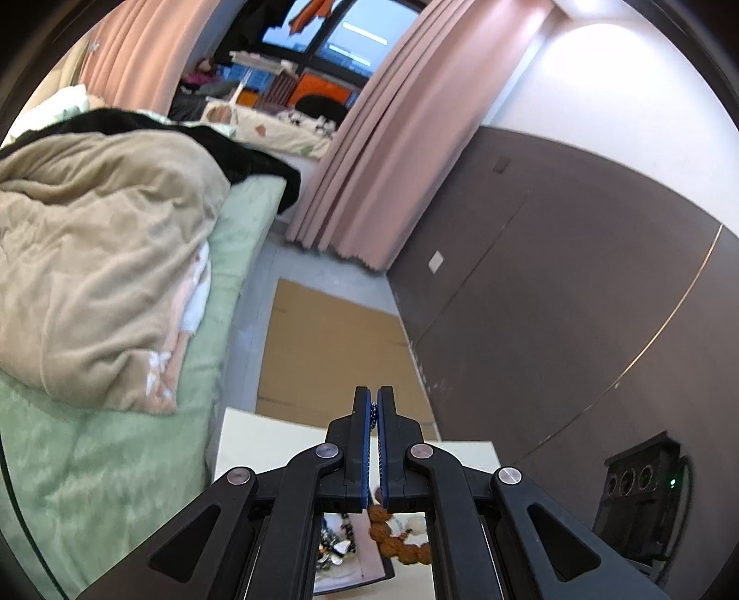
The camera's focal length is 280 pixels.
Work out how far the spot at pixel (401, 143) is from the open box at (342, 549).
Around 1559 mm.
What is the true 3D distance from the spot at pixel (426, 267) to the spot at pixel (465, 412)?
Around 796 mm.
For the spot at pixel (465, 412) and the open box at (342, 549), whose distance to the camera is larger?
The spot at pixel (465, 412).
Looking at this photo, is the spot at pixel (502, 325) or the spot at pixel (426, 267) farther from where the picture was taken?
The spot at pixel (426, 267).
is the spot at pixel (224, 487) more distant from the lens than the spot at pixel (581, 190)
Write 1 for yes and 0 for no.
0
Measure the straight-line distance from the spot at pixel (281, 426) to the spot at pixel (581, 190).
Around 1068 mm.
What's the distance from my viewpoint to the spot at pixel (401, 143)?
Around 1260 mm.
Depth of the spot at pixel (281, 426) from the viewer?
Around 306 mm.
